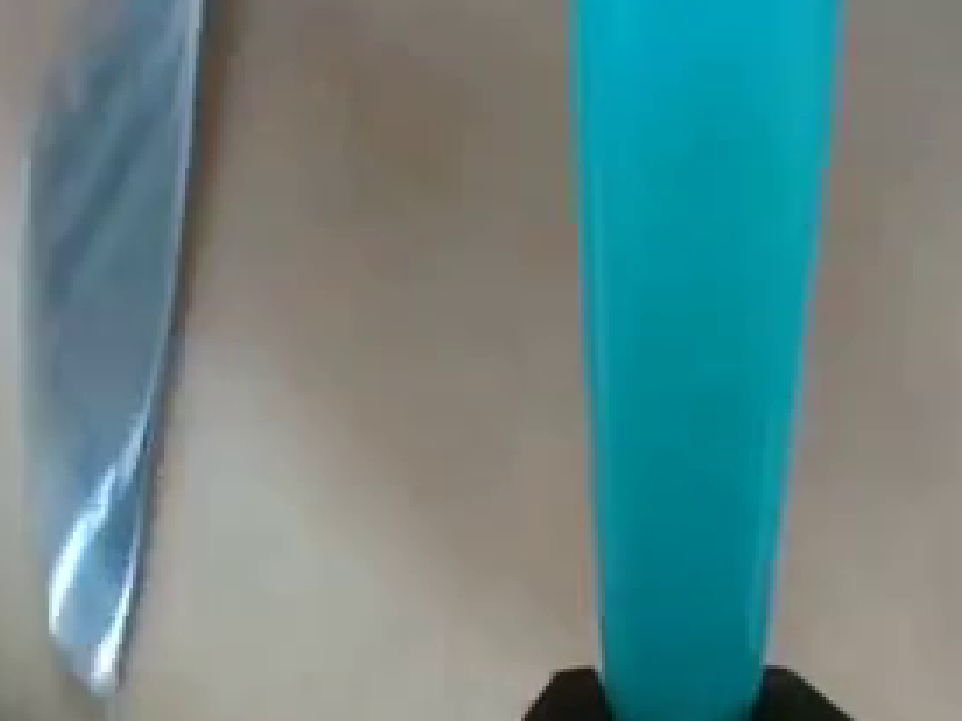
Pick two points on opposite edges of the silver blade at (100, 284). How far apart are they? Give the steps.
Physical size ≈ 1.9 cm
Edge pixels: (26, 275), (183, 294)
Size in the image = √((183 − 26)² + (294 − 275)²) = 158 px
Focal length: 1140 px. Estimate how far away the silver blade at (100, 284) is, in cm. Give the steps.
Distance from the camera = focal length × physical size / size in the image = 1140 × 1.9 / 158 = 13.7 cm
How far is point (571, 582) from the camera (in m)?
0.15
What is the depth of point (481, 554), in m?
0.15
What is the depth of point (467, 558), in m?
0.15
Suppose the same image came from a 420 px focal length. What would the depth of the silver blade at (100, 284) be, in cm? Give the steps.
Distance from the camera = focal length × physical size / size in the image = 420 × 1.9 / 158 = 5.1 cm
